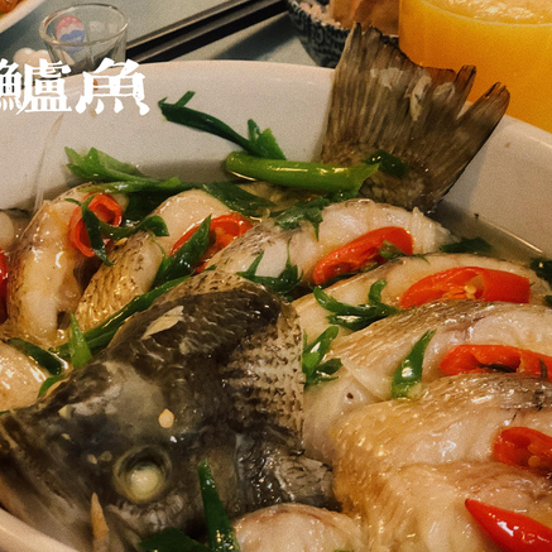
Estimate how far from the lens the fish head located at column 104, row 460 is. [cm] It's 24.3 cm away.
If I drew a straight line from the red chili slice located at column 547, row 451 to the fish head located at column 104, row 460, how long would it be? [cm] roughly 11.2 cm
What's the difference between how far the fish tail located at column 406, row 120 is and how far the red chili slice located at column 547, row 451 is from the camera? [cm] 8.2 cm farther.
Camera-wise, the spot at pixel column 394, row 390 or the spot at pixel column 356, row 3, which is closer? The spot at pixel column 394, row 390 is the nearer one.
